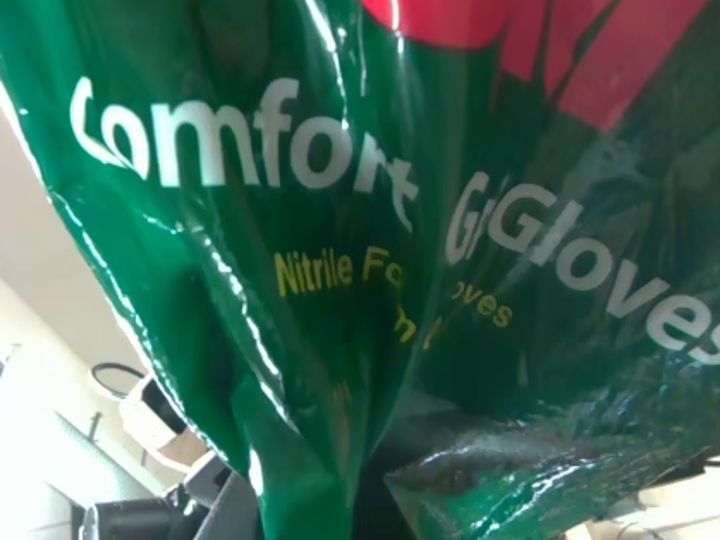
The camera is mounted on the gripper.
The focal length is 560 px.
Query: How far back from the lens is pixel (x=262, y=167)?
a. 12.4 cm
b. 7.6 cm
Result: b
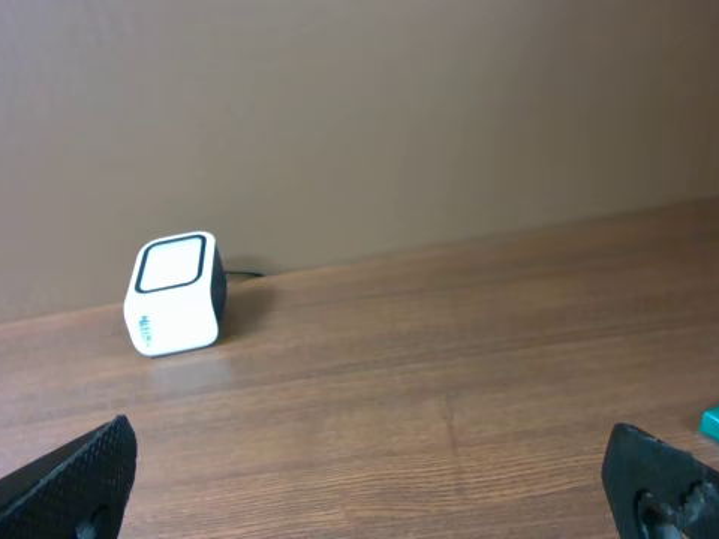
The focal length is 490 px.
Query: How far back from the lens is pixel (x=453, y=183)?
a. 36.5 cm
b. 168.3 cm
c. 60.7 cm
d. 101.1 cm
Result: c
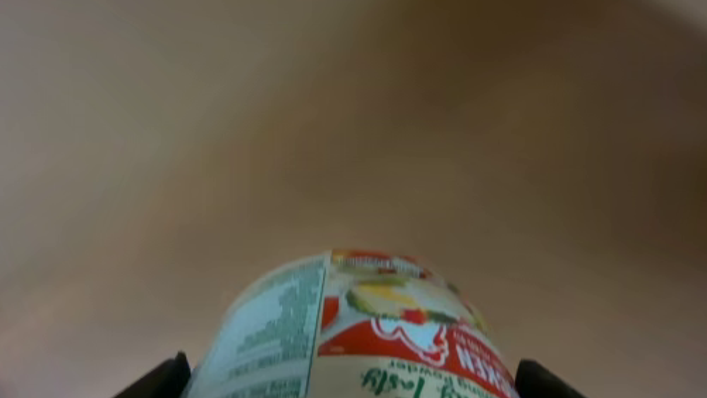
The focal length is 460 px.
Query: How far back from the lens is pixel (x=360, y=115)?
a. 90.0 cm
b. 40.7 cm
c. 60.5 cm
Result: b
